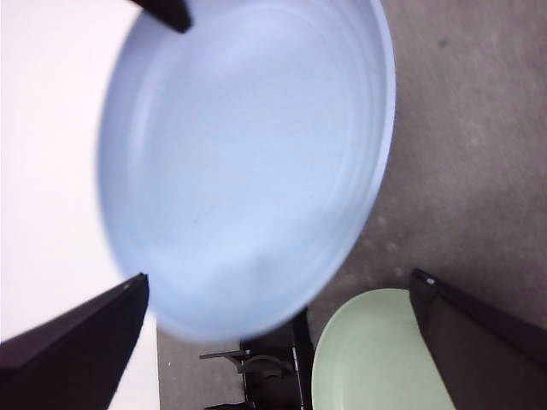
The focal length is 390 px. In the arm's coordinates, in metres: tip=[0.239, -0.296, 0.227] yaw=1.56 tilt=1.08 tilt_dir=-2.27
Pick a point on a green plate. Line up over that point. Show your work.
Green plate: pixel (373, 363)
Going straight down, the gripper lands at: (546, 290)
Gap right in the picture ≈ -0.147 m
Gap up in the picture ≈ -0.061 m
Picture right, in the arm's axes = (cos(yaw), sin(yaw)) = (cos(1.56), sin(1.56)) = (0.011, 1.000)
Picture up, in the arm's axes = (-sin(yaw), cos(yaw)) = (-1.000, 0.011)
Move = gap right × picture right + gap up × picture up = -0.147 × (0.011, 1.000) + (-0.061) × (-1.000, 0.011) = (0.059, -0.148) m
Target = tip + move = (0.239, -0.296) + (0.059, -0.148) = (0.298, -0.444) m
Distance to move = √(0.059² + (-0.148)²) = 0.159 m
Already lined up (within 0.02 m)? 0.159 ≥ 0.02, so no
